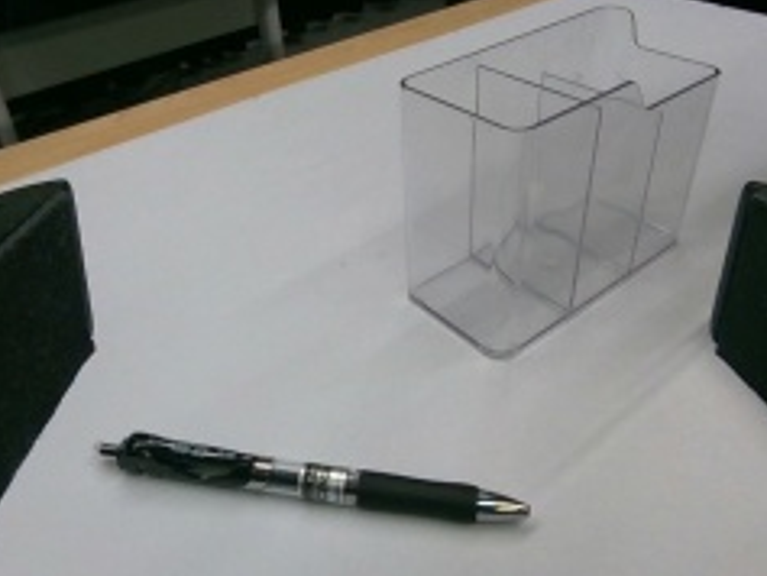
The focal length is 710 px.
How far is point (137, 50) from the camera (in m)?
1.855
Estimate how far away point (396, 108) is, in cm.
48.7
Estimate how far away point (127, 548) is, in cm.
22.6
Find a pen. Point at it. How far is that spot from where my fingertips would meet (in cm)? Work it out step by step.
Where the fingertips would meet: at (415, 256), depth ≈ 11.2 cm
Pen: at (153, 457), depth ≈ 24.3 cm
Ahead = object depth − fingertip depth = 24.3 − 11.2 = 13.1 cm
Right of the fingertips ≈ -7.9 cm
Down from the fingertips ≈ 7.2 cm
Total distance = √(ahead² + right² + down²) = √(13.1² + (-7.9)² + 7.2²) = 16.9 cm
